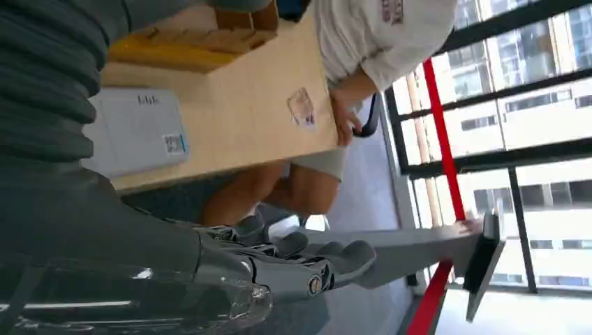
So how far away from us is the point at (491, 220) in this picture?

around 111.5 centimetres

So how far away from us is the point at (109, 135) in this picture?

around 28.1 centimetres

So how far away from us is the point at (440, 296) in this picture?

around 98.5 centimetres

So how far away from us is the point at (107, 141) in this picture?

around 27.9 centimetres

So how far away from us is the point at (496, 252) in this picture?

around 92.6 centimetres

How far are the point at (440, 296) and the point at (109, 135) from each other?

around 105.7 centimetres

